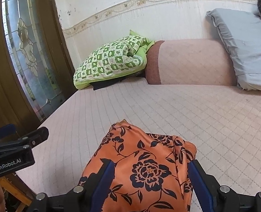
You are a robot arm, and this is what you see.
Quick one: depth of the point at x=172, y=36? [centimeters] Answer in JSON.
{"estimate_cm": 85.9}
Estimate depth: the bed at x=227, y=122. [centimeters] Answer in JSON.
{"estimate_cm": 34.7}
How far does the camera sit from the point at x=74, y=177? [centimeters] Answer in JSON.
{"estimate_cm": 30.6}
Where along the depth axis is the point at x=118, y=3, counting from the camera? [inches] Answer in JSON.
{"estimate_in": 34.9}
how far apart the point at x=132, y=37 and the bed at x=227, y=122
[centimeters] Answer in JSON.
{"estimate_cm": 71.2}
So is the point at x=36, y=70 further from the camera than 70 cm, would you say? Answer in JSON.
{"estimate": true}
